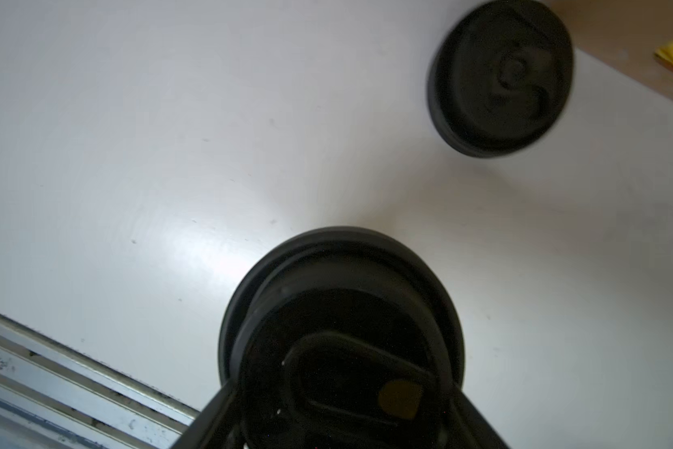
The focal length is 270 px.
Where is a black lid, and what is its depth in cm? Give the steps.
Position in the image: (499, 80)
Endpoints: (452, 31), (550, 126)
Size in pixels = √((550 − 452)² + (126 − 31)²) = 136 px
True size ≈ 8.2 cm
Distance from the camera = focal length × true size / size in pixels = 270 × 8.2 / 136 = 16.3 cm
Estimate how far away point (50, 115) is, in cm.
19.4
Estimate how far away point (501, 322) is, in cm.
21.3
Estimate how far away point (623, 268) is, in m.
0.206
